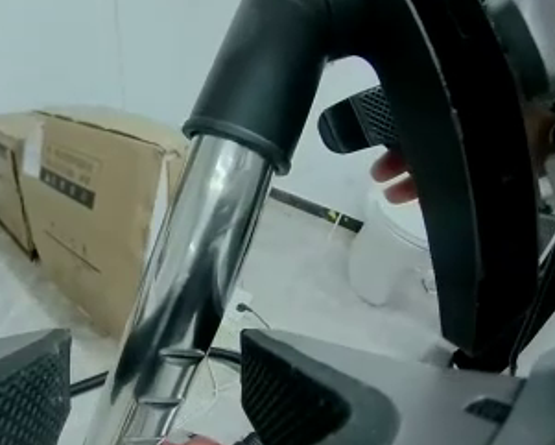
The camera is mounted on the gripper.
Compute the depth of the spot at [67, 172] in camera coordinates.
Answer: 53.1 cm
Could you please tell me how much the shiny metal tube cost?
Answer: Sorry, the photo can't show that.
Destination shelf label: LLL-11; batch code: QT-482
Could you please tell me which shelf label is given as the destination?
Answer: The destination shelf label is LLL-11.
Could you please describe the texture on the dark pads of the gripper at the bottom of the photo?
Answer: The dark pads have a raised, grid-like texture.
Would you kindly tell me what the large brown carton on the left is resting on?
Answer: The pale floor.
